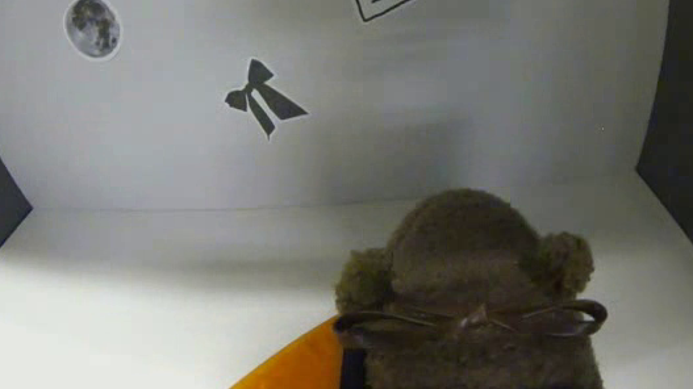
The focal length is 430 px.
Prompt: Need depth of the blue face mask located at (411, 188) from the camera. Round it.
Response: I can't find the blue face mask in this picture.

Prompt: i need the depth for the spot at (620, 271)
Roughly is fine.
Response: 192 mm

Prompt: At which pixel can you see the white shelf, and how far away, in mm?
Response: (113, 310), 224 mm

